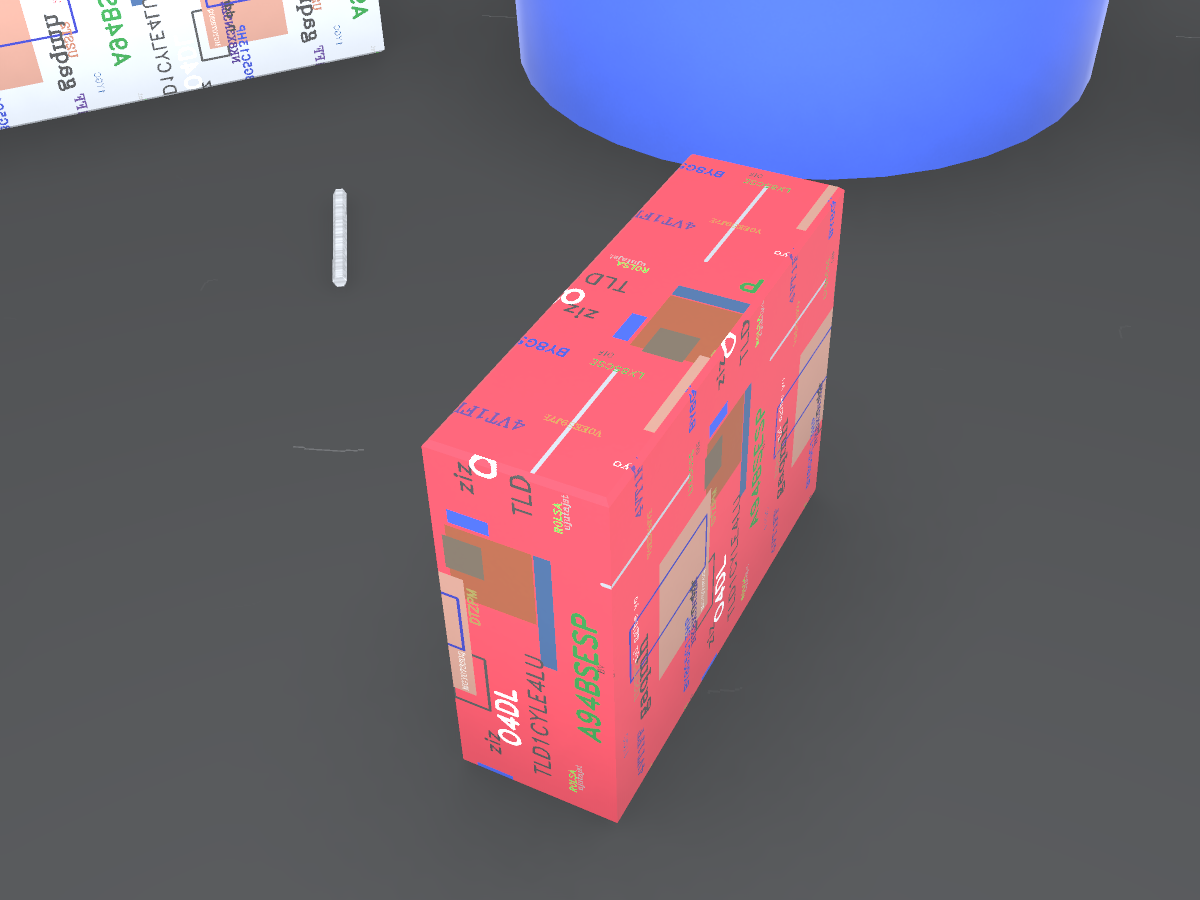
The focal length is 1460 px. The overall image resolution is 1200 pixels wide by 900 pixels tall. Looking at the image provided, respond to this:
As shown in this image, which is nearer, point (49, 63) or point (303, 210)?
point (303, 210)

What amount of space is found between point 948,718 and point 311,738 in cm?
10.2

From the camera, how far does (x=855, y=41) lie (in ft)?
1.12

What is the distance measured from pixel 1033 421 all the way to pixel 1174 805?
9.2 cm

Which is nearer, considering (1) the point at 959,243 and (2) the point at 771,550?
(2) the point at 771,550

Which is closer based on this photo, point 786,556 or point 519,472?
point 519,472

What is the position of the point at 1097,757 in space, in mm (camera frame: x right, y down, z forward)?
(78, 48, 228)

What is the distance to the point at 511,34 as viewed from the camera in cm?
43.4

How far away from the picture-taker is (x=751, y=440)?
22.7 centimetres

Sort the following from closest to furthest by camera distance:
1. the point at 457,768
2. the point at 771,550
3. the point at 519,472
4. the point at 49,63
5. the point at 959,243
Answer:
the point at 519,472 < the point at 457,768 < the point at 771,550 < the point at 959,243 < the point at 49,63

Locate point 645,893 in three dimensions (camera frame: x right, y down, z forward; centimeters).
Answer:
(0.7, 6.4, 21.2)

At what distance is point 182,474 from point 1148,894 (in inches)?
7.34

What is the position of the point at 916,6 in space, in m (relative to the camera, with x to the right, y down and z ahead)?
(0.073, -0.102, 0.336)

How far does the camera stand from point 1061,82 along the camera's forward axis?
376 mm

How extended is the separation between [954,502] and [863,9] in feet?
0.42

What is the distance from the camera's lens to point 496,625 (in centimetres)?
20.4

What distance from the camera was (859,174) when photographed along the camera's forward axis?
364mm

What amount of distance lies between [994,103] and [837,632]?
0.17 m

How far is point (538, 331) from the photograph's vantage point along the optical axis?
0.20 m

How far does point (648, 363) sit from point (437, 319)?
0.13 metres

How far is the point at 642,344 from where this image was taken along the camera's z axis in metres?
0.20

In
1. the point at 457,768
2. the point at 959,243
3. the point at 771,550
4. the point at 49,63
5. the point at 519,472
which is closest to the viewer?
the point at 519,472

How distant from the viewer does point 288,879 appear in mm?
215
